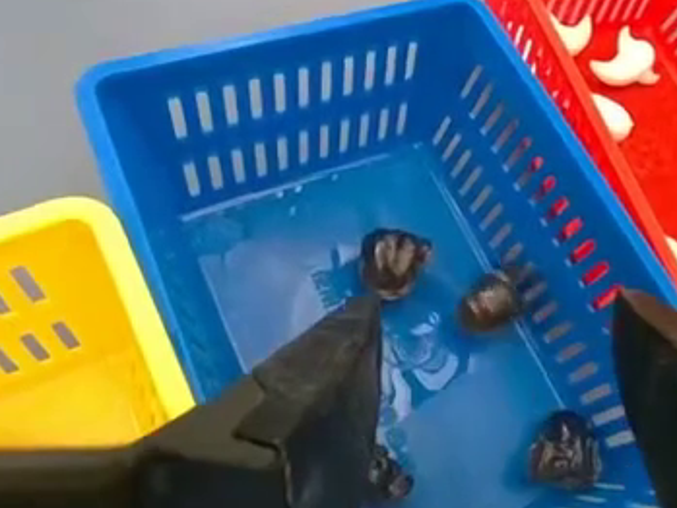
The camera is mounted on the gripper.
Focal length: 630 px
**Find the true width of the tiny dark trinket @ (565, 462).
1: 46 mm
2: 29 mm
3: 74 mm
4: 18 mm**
4

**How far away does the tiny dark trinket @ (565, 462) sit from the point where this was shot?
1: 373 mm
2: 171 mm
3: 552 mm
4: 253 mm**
2

